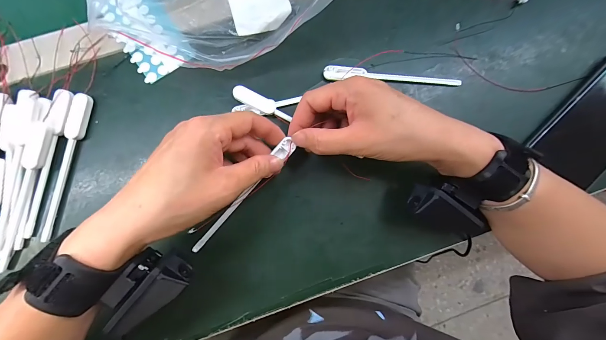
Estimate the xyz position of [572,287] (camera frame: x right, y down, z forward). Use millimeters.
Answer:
(235, 103, 238)

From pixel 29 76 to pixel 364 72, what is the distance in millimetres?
338

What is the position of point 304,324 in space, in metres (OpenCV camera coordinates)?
(0.002, 0.200, 0.353)

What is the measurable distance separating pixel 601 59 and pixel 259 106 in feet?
1.23

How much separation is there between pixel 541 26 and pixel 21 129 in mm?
542

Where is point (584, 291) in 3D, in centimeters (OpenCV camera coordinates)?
(23.8, 10.3, 23.1)

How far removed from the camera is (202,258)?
10.62 inches

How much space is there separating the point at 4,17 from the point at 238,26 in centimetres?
24.5

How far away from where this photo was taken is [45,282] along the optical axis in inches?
6.10

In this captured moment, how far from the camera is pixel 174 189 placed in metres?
0.18

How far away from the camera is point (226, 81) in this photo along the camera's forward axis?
0.28m

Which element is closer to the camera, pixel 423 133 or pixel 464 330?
pixel 423 133

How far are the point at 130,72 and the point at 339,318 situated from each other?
0.37 m

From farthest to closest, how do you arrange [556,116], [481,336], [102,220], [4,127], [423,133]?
[481,336] → [556,116] → [4,127] → [423,133] → [102,220]

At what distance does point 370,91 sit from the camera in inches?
8.28

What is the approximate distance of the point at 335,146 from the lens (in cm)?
22.0

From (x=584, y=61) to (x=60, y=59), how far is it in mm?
557

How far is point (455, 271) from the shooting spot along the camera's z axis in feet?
3.26

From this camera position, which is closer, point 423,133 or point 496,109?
point 423,133

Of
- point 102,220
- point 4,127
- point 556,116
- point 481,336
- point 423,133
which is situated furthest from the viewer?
point 481,336

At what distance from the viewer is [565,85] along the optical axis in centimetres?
29.6

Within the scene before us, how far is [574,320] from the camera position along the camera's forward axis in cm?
21.5

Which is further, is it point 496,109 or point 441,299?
point 441,299
